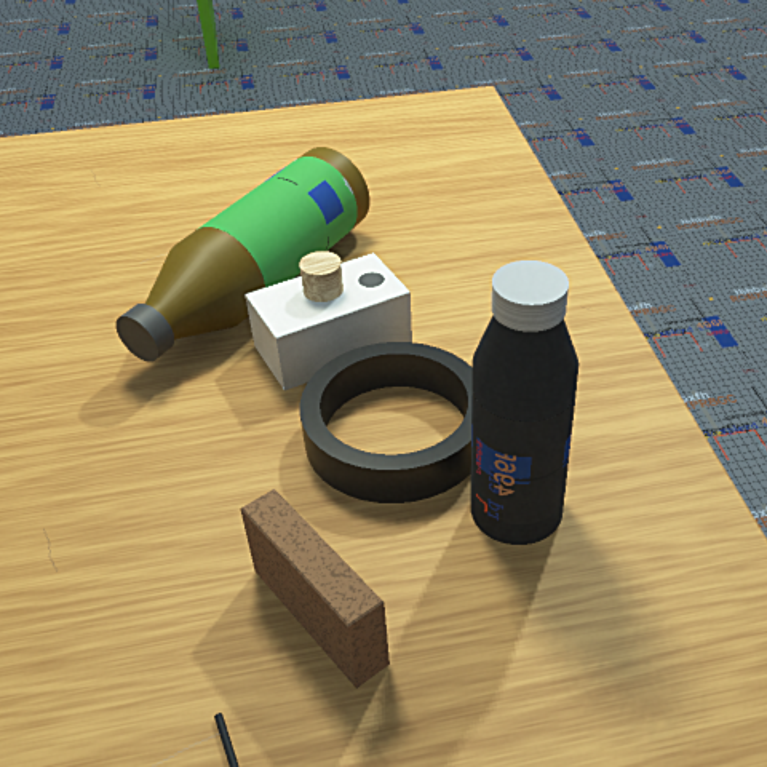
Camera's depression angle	41°
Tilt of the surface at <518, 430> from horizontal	90°
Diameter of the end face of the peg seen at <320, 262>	0.9 inches
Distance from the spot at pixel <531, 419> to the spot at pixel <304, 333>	6.6 inches
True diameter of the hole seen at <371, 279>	0.6 inches
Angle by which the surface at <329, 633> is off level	90°
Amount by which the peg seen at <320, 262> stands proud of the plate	0.7 inches
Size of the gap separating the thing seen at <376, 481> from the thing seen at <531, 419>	0.4 inches
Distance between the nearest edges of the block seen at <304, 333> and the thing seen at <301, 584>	4.5 inches
